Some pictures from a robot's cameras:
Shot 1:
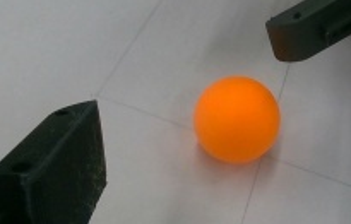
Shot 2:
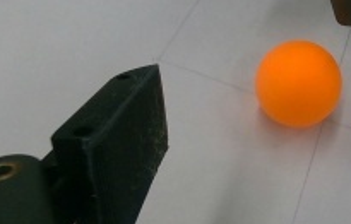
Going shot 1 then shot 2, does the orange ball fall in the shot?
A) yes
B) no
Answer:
B
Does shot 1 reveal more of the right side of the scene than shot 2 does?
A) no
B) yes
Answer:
B
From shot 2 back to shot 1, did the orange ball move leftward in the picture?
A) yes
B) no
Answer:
A
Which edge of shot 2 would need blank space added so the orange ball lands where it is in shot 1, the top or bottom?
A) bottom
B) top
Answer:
B
